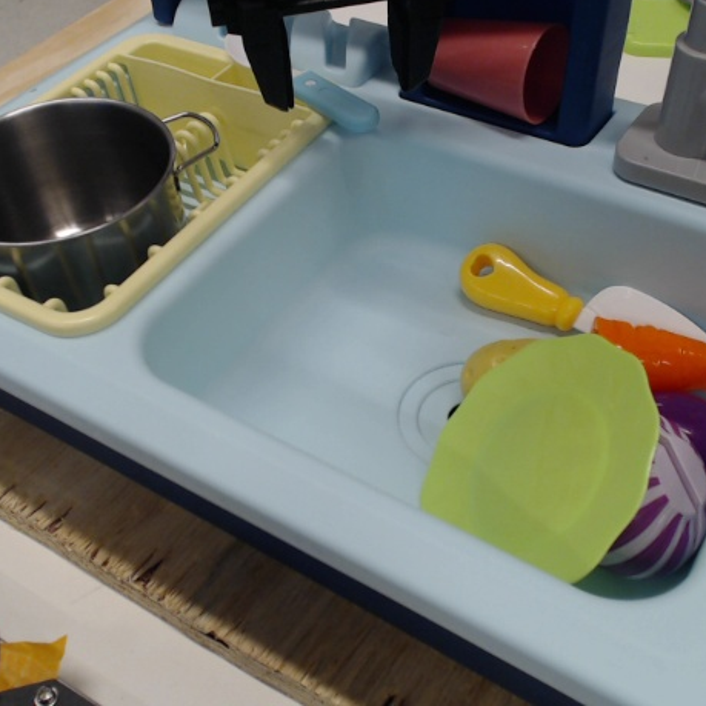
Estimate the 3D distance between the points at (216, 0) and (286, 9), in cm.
2.8
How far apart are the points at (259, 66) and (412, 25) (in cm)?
6.4
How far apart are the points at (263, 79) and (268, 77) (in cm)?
0.2
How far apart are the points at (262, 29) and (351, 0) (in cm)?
3.8
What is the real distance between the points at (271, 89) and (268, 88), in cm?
0.2
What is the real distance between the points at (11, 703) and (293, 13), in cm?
26.5
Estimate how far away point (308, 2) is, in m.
0.369
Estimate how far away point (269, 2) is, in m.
0.365
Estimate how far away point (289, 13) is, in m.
0.371
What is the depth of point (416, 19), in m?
0.374
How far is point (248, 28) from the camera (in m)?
0.362
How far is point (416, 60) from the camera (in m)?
0.392
